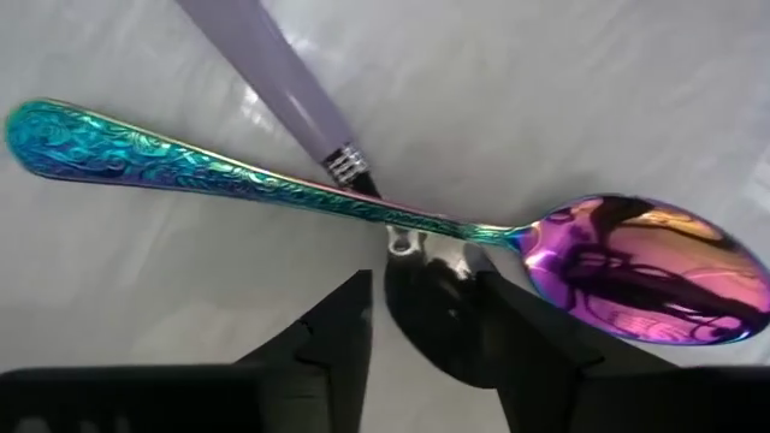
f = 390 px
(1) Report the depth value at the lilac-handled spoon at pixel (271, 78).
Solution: roughly 102 mm
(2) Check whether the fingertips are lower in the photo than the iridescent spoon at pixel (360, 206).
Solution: yes
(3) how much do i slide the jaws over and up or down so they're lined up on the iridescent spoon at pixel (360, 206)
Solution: left 18 mm, then up 22 mm
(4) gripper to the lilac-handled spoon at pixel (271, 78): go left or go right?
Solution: left
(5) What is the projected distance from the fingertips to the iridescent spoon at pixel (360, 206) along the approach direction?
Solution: roughly 6 mm
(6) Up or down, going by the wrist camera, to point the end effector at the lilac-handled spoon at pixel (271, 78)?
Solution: up
